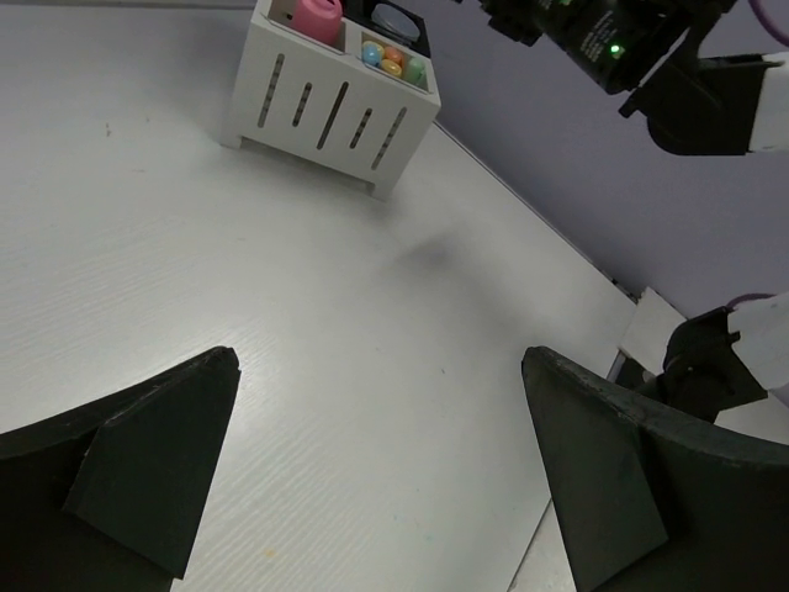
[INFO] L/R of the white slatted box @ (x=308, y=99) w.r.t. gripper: left
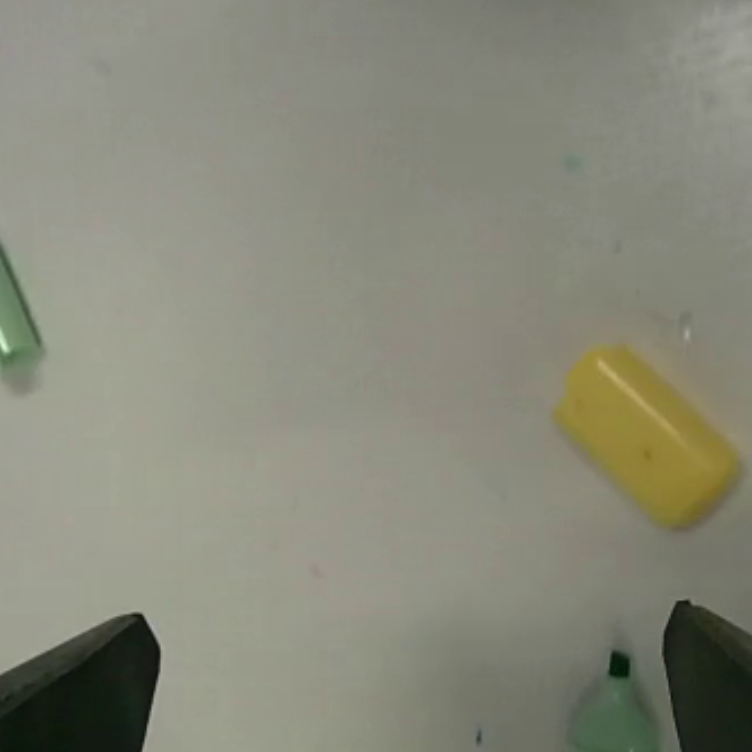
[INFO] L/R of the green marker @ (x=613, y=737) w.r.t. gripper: right
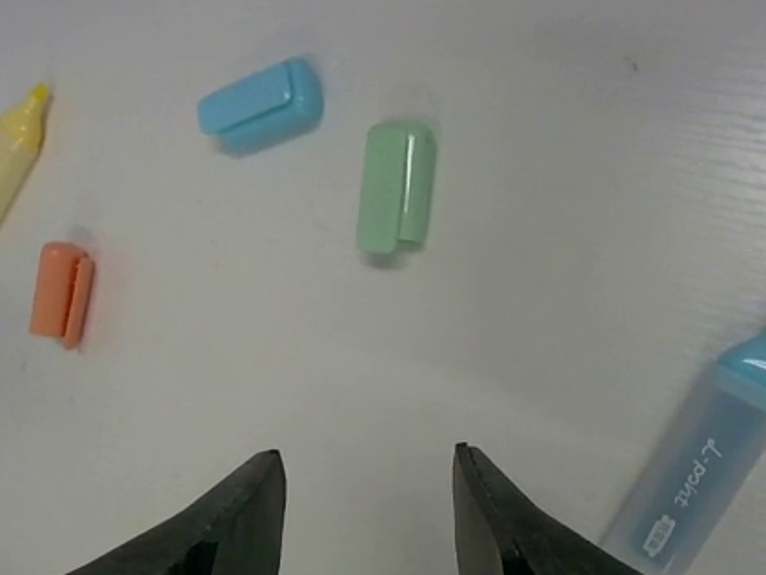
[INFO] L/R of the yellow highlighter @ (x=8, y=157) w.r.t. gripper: left
